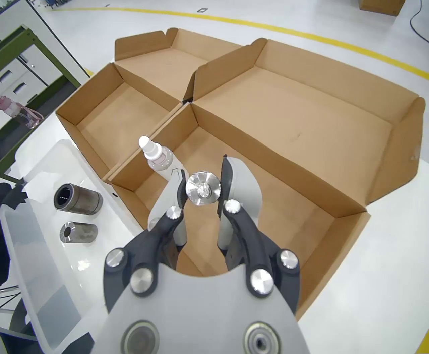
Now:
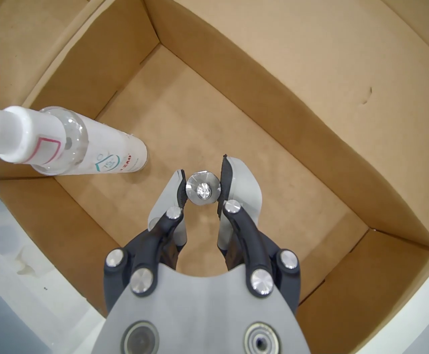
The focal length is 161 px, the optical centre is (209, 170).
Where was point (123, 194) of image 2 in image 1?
hidden
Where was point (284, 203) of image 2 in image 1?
[270, 202]
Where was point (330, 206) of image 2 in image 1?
[302, 203]
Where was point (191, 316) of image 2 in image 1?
on the gripper
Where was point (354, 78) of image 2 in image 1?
[287, 130]
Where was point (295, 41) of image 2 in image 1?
[257, 119]
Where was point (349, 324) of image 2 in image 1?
[319, 270]
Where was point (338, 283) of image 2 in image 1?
[315, 254]
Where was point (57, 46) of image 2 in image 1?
[156, 126]
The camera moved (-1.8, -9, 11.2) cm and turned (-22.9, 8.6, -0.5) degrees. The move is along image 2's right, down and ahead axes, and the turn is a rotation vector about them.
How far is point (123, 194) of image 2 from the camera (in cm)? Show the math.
In image 1: hidden, so can't triangulate
Depth ≈ 17.8 cm
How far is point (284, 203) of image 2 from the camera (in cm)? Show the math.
In image 1: (270, 202)
Lens distortion: small
Corrected for the turn = (270, 202) rotated by (22.9, -8.6, 0.5) degrees = (243, 137)
Parallax in y = 137 - 203 = -66 px
Pixels from centre = 137 - 170 = -33 px
Depth = (focal length * move down - pixels from centre * move ahead) / parallax = (161 * (-9) - (-33) * 11.2) / (-66) = (-1449 - (-369.6)) / (-66) = -1079.4 / (-66) = 16.4 cm
